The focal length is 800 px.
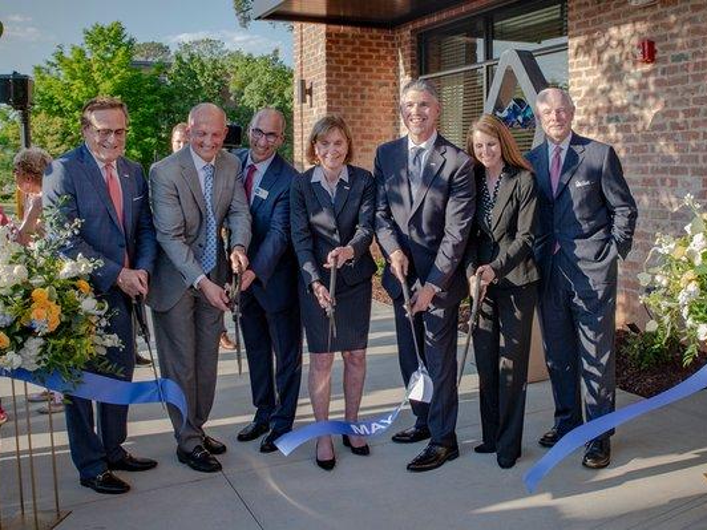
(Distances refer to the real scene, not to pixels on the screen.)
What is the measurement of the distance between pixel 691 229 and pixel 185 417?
9.16 feet

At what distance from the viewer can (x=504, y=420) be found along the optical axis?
4.41 metres

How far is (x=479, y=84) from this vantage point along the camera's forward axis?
9710 millimetres

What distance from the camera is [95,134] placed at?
13.7 feet

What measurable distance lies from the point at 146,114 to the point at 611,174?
22503 millimetres

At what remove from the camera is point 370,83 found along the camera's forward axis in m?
11.1

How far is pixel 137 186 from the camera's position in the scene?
442 cm

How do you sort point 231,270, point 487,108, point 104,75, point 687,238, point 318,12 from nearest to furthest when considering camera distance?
point 687,238, point 231,270, point 487,108, point 318,12, point 104,75

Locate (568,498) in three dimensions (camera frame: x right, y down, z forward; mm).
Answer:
(1067, 1163, 3950)

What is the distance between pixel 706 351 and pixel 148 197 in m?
4.55

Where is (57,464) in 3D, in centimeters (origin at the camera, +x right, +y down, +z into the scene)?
(-172, 116, 467)

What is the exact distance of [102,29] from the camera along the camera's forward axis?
89.0 ft

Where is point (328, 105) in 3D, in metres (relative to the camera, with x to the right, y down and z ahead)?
(-0.34, -2.20, 10.99)

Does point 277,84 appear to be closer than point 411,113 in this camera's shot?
No

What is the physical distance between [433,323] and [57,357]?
196 centimetres

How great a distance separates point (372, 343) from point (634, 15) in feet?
12.2

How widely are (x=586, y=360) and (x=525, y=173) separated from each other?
3.63ft

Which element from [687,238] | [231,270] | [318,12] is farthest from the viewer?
[318,12]

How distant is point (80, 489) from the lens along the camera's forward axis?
13.9 feet

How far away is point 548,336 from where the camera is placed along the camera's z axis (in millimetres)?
4603

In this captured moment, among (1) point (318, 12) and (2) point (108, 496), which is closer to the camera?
(2) point (108, 496)

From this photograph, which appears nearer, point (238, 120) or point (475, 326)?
point (475, 326)

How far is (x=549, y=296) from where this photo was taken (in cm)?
456
